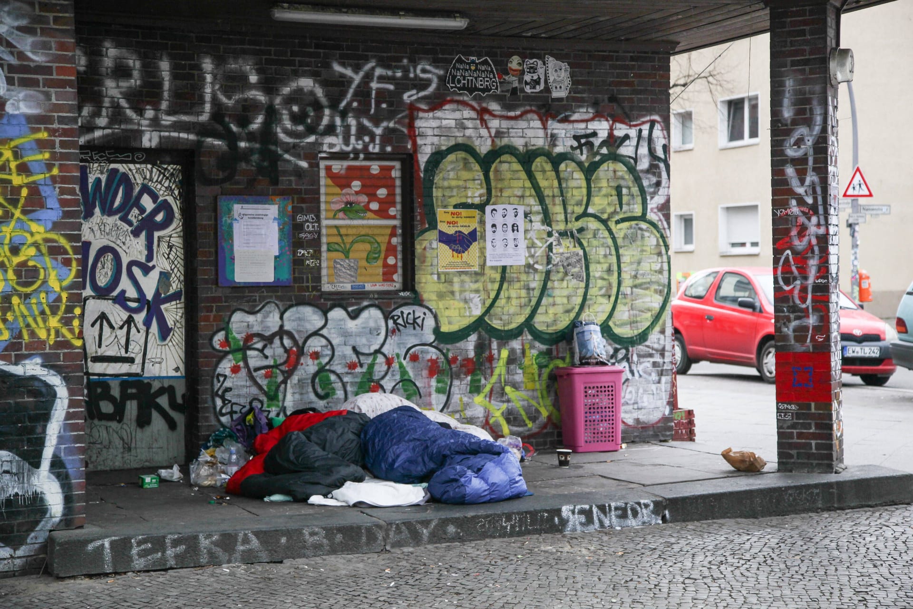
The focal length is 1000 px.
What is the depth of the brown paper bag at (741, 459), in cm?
803.9
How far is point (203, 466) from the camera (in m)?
7.859
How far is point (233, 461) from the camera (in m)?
8.031
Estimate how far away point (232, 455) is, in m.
8.133
